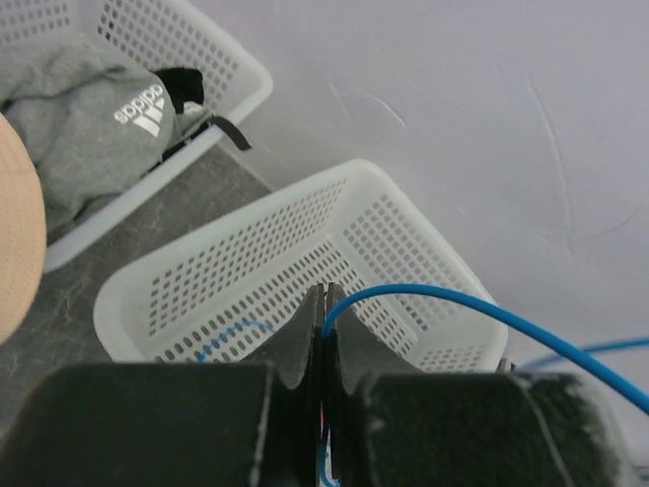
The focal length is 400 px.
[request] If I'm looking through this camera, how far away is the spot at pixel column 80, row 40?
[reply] 458 millimetres.
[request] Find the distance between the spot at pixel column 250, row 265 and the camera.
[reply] 400 millimetres.
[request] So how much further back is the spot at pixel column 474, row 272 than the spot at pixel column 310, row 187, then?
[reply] 70 millimetres.
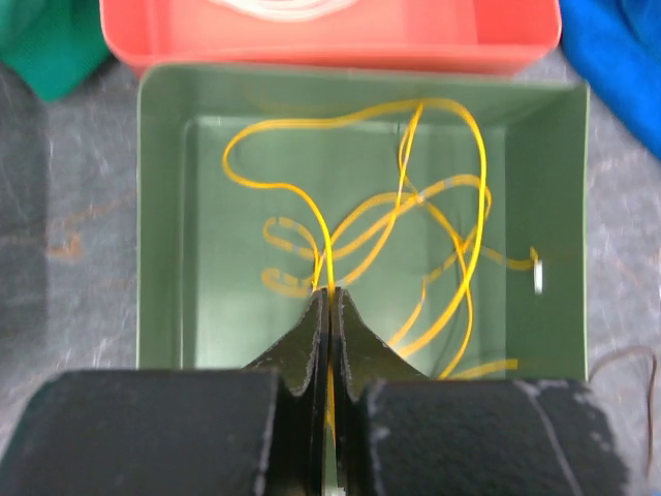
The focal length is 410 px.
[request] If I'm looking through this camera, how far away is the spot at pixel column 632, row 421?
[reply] 256 millimetres.
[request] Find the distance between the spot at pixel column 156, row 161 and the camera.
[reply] 178 millimetres.
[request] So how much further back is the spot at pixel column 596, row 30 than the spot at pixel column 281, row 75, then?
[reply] 67 millimetres.
